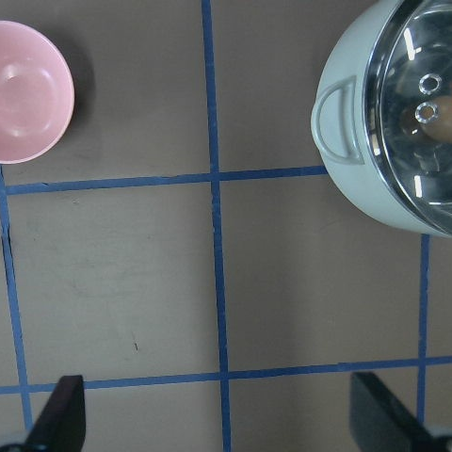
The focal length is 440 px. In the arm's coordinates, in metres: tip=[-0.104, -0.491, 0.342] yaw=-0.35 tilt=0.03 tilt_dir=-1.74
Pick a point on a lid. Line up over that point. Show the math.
Lid: pixel (420, 118)
Where the gripper would land: (189, 238)
Error right in the picture ≈ 0.230 m
Error up in the picture ≈ 0.126 m
Picture right, in the arm's axes = (cos(yaw), sin(yaw)) = (cos(-0.35), sin(-0.35)) = (0.939, -0.343)
Picture up, in the arm's axes = (-sin(yaw), cos(yaw)) = (0.343, 0.939)
Move = error right × picture right + error up × picture up = 0.230 × (0.939, -0.343) + 0.126 × (0.343, 0.939) = (0.259, 0.039) m
New position = tip + move = (-0.104, -0.491) + (0.259, 0.039) = (0.155, -0.452) m
Length of the move = √(0.259² + 0.039²) = 0.262 m
Already lined up (within 0.02 m)? 0.262 ≥ 0.02, so no
